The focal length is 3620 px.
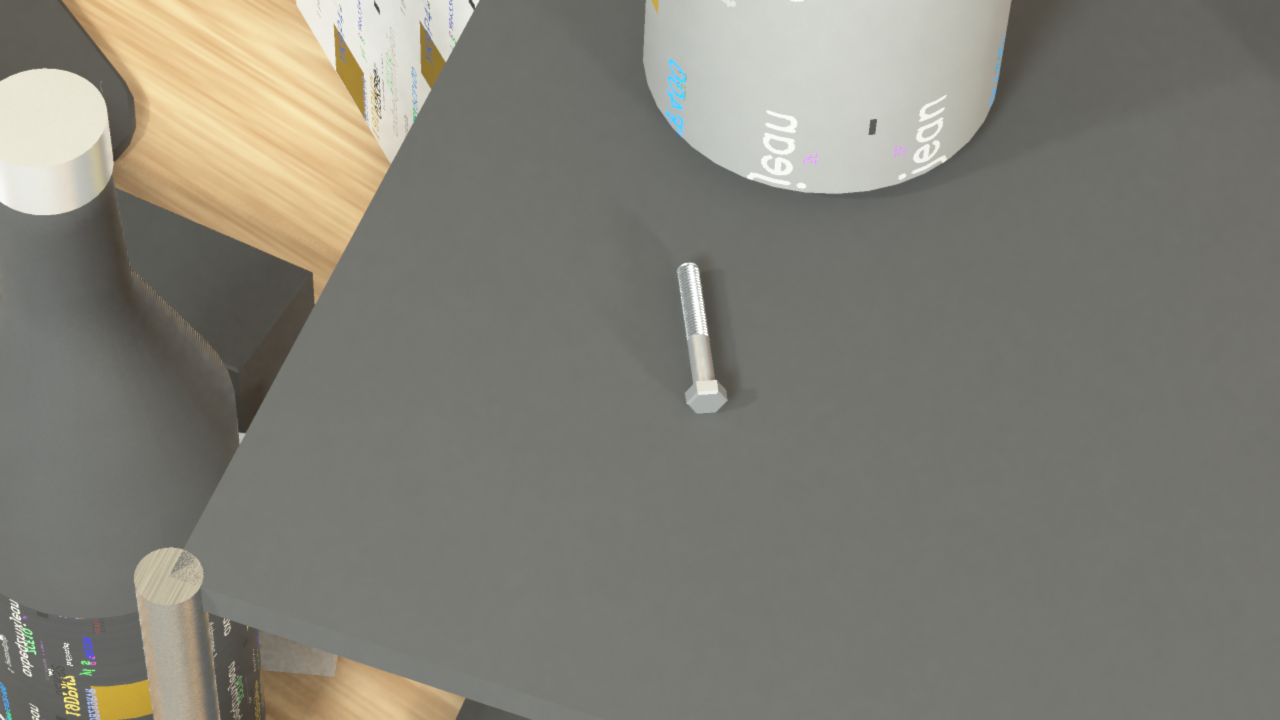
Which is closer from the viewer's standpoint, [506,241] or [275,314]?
[506,241]

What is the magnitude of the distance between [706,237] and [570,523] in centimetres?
8.5

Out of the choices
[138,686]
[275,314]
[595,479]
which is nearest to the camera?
[595,479]

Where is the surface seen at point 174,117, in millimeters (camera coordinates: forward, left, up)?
(1229, 158, 82)

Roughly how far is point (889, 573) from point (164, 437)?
0.712 ft

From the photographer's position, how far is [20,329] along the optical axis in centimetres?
87.3

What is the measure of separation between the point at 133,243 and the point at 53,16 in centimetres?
16.0

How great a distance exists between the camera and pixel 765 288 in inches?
31.86

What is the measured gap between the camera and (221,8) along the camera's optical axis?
1.26 m

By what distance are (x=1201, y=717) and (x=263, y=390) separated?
43.7 centimetres

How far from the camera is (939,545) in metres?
0.77

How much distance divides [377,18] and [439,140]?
34.5 cm

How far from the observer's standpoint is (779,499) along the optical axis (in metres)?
0.77

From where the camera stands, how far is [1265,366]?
800 mm

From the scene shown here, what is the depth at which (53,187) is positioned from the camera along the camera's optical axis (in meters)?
0.83

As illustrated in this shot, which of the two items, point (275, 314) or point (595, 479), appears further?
point (275, 314)

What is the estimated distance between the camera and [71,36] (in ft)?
4.06

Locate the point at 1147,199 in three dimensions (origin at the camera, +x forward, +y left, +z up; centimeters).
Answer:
(82.9, -11.6, 3.7)

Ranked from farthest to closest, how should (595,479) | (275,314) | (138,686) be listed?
(275,314) → (138,686) → (595,479)

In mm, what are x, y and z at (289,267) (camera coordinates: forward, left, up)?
(1108, 107, 28)

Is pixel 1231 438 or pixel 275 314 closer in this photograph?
pixel 1231 438

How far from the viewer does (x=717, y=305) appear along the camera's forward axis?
31.73 inches

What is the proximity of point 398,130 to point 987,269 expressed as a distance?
0.41 meters
